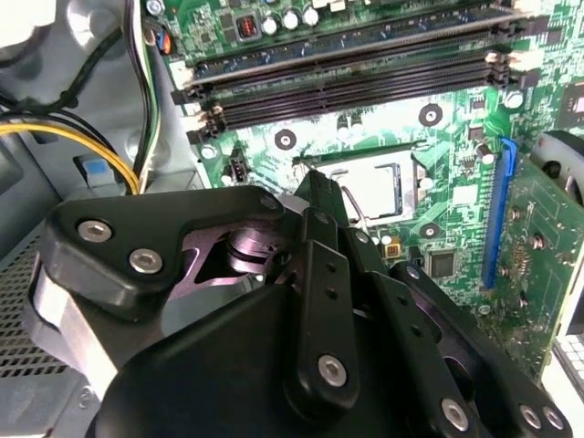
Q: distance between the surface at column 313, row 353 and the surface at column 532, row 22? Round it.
15 cm
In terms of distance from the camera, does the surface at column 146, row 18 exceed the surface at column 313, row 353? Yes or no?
yes
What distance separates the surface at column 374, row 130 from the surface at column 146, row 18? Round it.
12 cm
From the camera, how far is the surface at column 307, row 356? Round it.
6 cm
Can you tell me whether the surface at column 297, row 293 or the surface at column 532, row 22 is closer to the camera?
the surface at column 297, row 293
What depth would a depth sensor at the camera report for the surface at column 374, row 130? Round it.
19 cm
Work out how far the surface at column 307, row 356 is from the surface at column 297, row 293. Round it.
2 cm
